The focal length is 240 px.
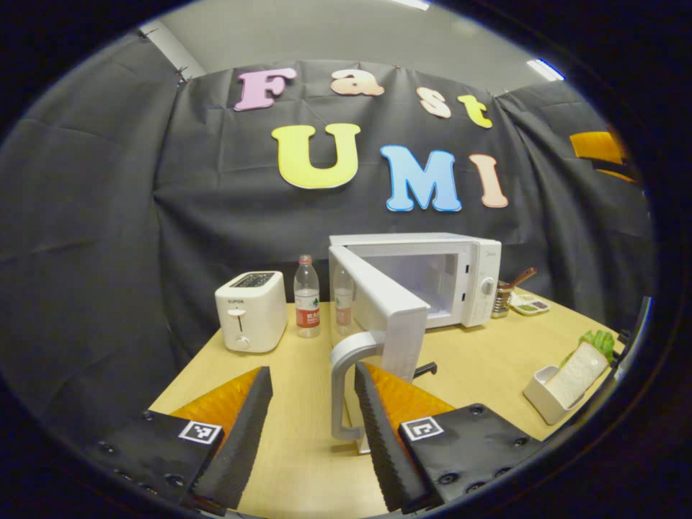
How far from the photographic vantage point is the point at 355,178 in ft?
2.790

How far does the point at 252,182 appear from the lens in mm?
764

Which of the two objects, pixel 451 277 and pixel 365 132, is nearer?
pixel 451 277

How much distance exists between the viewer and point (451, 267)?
1.905 feet

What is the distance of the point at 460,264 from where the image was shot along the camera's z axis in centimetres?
54.9

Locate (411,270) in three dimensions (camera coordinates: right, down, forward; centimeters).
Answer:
(21.6, 4.0, 73.0)

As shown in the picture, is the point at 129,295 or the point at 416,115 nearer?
the point at 129,295

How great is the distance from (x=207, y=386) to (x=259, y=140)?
0.940 m

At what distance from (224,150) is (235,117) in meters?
0.197

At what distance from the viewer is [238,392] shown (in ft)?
0.305

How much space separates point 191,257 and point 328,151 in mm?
722

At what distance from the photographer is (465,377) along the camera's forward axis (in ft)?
1.233

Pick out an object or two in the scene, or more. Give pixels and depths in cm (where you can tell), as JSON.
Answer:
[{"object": "spoon", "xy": [526, 276]}, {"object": "white toaster", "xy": [251, 310], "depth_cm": 46.5}, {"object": "white microwave", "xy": [469, 277], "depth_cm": 55.4}, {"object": "small white tray", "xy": [538, 396]}, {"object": "small dish", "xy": [530, 305]}]

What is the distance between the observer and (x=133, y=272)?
530 mm

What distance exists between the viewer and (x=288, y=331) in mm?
622

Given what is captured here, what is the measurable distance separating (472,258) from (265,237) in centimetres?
68.5

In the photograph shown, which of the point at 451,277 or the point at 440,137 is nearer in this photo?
the point at 451,277

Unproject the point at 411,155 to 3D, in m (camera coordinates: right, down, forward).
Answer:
(0.303, -0.508, 0.885)
